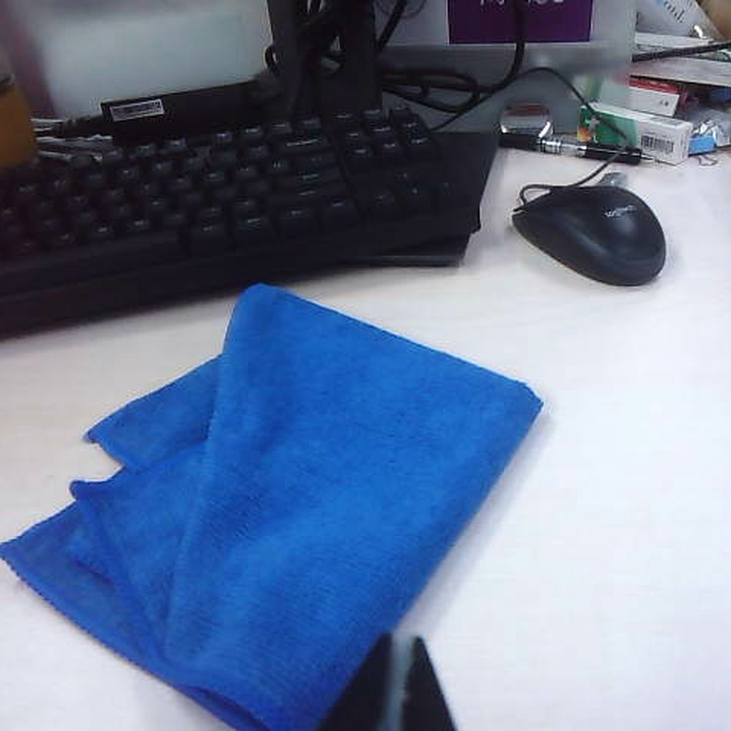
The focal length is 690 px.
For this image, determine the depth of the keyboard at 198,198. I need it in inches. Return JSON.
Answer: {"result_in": 15.8}
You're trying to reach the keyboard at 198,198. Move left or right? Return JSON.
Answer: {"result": "left"}
